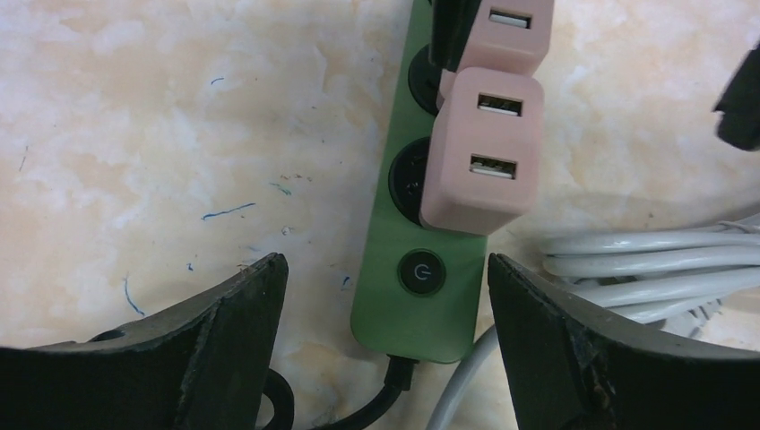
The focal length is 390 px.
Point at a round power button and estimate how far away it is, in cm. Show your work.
Position in the image: (420, 266)
Edge pixels: (399, 272), (444, 272)
Apparent size = 444 - 399 = 45 px
True size: about 1.7 cm
Distance = focal length * true size / apparent size = 390 * 1.7 / 45 = 14.7 cm
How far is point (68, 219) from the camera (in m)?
0.173
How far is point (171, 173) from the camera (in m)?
0.178
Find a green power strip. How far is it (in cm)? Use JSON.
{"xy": [410, 324], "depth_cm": 13.8}
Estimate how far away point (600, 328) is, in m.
0.079
